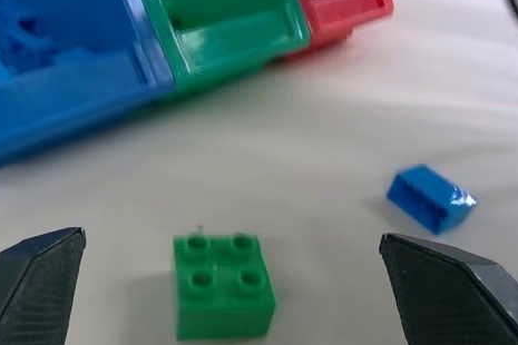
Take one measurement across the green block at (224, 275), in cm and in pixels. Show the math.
Physical span ~ 3.5 cm
Opposite edges: (223, 236), (227, 339)
Apparent span = sqrt((227 - 223)**2 + (339 - 236)**2) = 103 px
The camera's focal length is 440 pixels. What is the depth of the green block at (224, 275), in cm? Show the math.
Distance = focal length * physical span / apparent span = 440 * 3.5 / 103 = 15.0 cm
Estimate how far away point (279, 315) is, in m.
0.151
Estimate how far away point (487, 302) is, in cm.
6.8
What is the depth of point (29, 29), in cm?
27.5
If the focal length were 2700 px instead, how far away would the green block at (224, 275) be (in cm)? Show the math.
Distance = focal length * physical span / apparent span = 2700 * 3.5 / 103 = 91.7 cm
